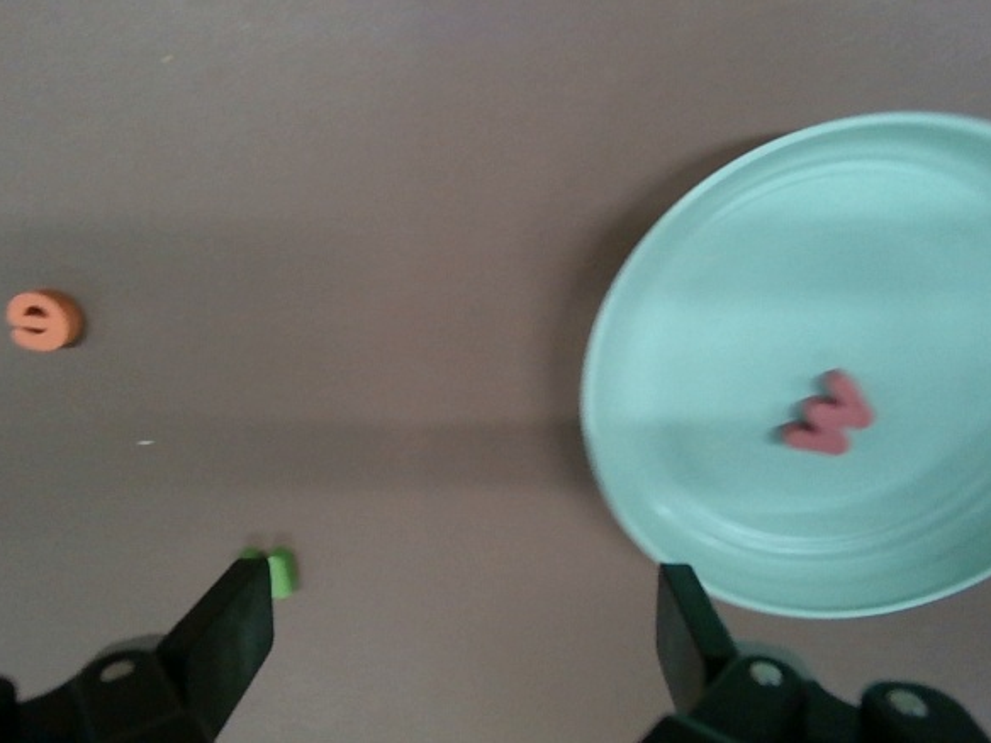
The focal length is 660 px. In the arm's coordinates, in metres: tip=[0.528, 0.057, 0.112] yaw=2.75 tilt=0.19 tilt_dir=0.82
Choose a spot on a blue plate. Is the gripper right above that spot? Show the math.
Blue plate: at (876, 246)
Going straight down, the gripper lands at: (503, 399)
Offset right in the image ≈ 0.141 m
Offset up in the image ≈ 0.066 m
Image right, in the arm's axes = (cos(yaw), sin(yaw)) = (cos(2.75), sin(2.75)) = (-0.924, 0.382)
Image up, in the arm's axes = (-sin(yaw), cos(yaw)) = (-0.382, -0.924)
Move = offset right · image right + offset up · image up = 0.141 · (-0.924, 0.382) + 0.066 · (-0.382, -0.924) = (-0.155, -0.007) m
Goal = tip + move = (0.528, 0.057) + (-0.155, -0.007) = (0.373, 0.050) m
Distance to move = √((-0.155)² + (-0.007)²) = 0.155 m
Lined up (within 0.02 m)? 0.155 ≥ 0.02, so no
